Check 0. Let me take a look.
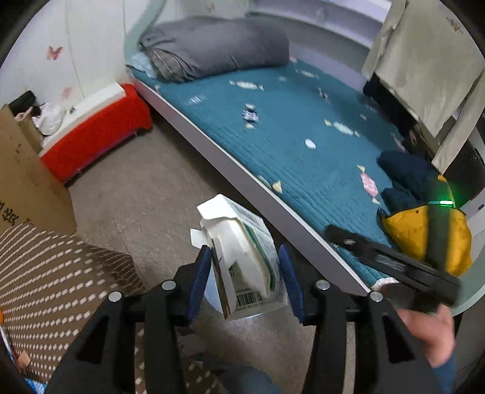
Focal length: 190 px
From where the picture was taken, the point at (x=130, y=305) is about 60 millimeters away.
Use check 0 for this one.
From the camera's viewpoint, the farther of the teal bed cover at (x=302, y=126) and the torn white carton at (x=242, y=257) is the teal bed cover.
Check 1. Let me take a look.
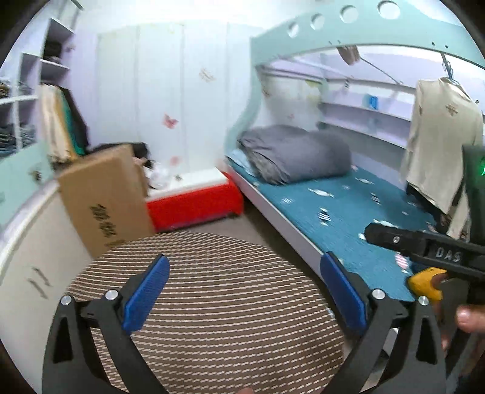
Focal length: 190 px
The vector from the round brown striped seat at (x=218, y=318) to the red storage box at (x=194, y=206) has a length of 1250 millimeters.
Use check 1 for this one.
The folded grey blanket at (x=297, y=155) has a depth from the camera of 1274 millimeters.
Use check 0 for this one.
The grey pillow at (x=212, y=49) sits 695 millimeters from the camera.
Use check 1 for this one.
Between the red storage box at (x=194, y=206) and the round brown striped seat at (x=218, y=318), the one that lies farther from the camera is the red storage box.
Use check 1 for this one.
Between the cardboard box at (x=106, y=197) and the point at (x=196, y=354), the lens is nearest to the point at (x=196, y=354).
